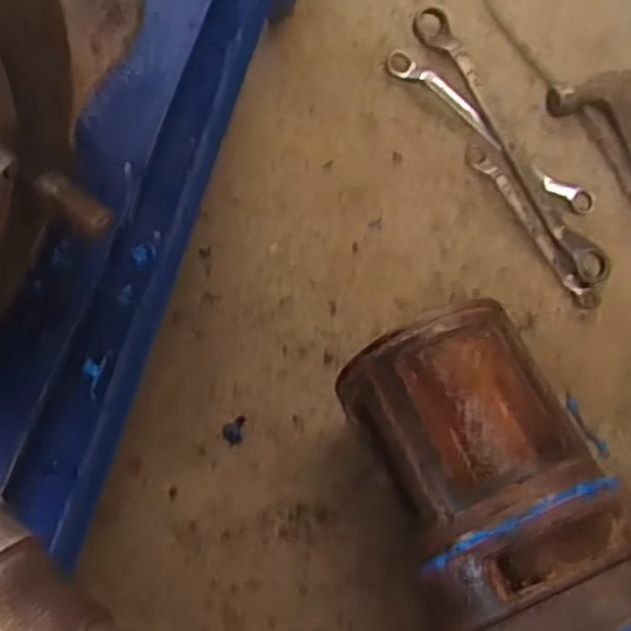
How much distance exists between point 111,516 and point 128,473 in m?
0.04

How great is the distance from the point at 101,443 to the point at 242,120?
398mm

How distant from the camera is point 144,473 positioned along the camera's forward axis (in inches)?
25.85

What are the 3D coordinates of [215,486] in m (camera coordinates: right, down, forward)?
(-0.089, 0.152, 0.659)

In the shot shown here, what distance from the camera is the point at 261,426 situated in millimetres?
673

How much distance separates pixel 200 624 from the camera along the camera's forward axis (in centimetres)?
63.2

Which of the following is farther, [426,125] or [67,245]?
[426,125]

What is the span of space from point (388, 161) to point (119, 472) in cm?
39.3

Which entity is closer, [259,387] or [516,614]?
[516,614]

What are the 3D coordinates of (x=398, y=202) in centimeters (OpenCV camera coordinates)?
(8.2, -11.1, 72.9)

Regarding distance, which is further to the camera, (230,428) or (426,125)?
(426,125)

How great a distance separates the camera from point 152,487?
0.66 metres

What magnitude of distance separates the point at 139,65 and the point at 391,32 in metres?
0.36

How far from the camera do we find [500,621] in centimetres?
46.9

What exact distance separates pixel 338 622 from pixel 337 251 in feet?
1.09

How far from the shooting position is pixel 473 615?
1.570 feet

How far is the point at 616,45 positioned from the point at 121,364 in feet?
1.99

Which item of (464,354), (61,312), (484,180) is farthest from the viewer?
(484,180)

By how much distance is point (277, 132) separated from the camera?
29.33 inches

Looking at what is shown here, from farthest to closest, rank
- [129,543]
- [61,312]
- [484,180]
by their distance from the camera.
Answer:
[484,180], [129,543], [61,312]

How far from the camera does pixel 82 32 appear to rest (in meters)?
0.31

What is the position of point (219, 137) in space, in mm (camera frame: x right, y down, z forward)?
(-69, -128, 531)

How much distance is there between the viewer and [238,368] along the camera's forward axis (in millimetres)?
686
